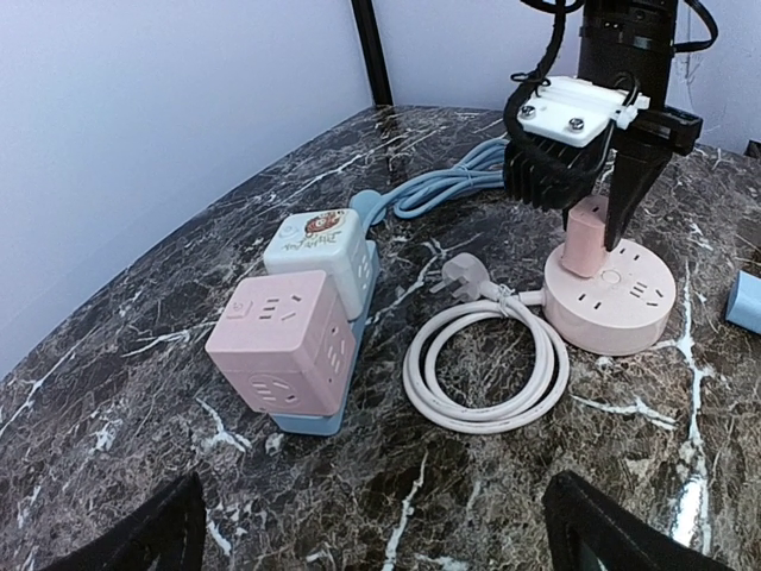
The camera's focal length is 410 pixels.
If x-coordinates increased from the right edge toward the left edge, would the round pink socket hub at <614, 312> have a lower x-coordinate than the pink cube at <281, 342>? yes
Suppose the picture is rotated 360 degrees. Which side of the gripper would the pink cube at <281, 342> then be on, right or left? left
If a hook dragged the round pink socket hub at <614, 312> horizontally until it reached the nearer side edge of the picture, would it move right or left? right
